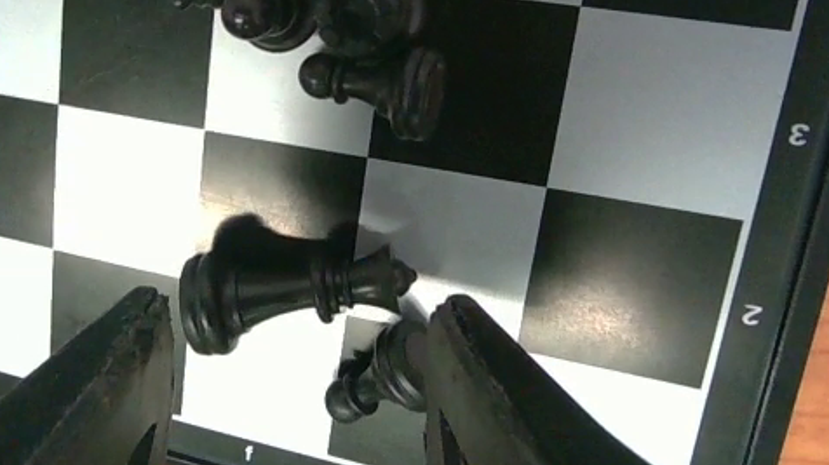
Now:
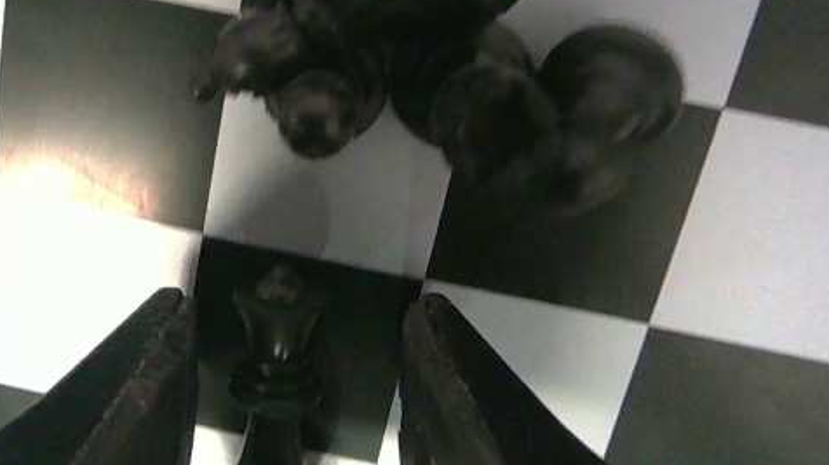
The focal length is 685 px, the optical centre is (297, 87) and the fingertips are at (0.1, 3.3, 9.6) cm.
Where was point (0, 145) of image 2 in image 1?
[65, 72]
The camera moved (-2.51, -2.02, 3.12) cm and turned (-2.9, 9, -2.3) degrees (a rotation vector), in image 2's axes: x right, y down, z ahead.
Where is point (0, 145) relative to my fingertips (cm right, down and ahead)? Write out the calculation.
In image 1: (65, 72)
Lens distortion: small
Corrected for the turn = (65, 72) rotated by (2.9, -9, 2.3) degrees = (-62, 23)
Shift in y = 23 - 145 = -122 px
Pixels from centre = 23 - 87 = -64 px
Depth = (focal length × move down - pixels from centre × move ahead) / shift = (685 × (-2.02) - (-64) × 3.12) / (-122) = (-1383.7 - (-199.68)) / (-122) = -1184.02 / (-122) = 9.7 cm
Right of the camera = (x - centre x) × depth / focal length = (0 - 297) × 9.7 / 685 = -4.2 cm
Down from the camera = (y - centre y) × depth / focal length = (145 - 87) × 9.7 / 685 = 0.8 cm
From the fingertips = (right, down, depth) - fingertips = (-4.2, 0.8, 9.7) - (0.1, 3.3, 9.6) = (-4.3, -2.5, 0.1) cm
Between the fingers? no
